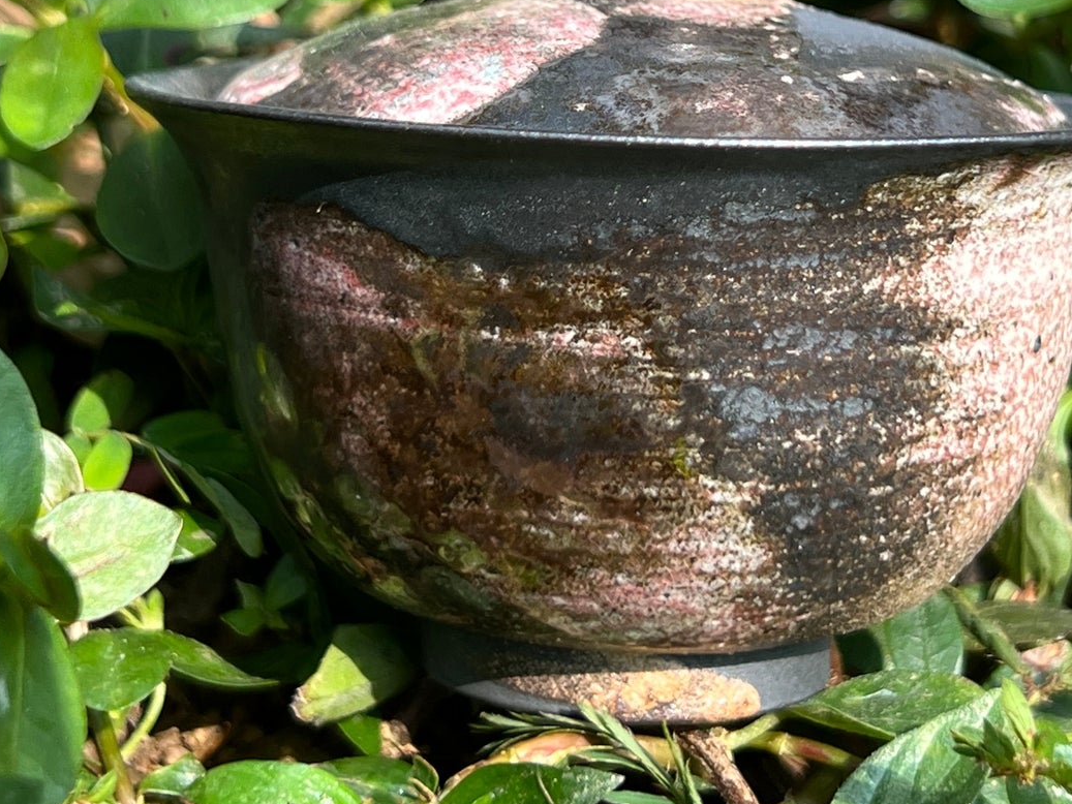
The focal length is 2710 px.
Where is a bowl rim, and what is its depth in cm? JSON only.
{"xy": [453, 135], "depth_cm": 24.5}
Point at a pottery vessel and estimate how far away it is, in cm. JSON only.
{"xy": [642, 307], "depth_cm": 25.3}
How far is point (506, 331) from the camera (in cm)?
25.5
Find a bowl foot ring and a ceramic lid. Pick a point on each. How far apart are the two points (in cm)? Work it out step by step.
Bowl foot ring: at (622, 677), depth ≈ 27.2 cm
Ceramic lid: at (644, 48), depth ≈ 27.0 cm
Difference across the image ≈ 6.3 cm
Depth difference = 27.2 - 27.0 = 0.2 cm
Distance = √(difference across the image² + depth difference²) = √(6.3² + 0.2²) = 6.3 cm
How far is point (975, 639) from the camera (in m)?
0.301
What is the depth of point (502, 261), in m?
0.254
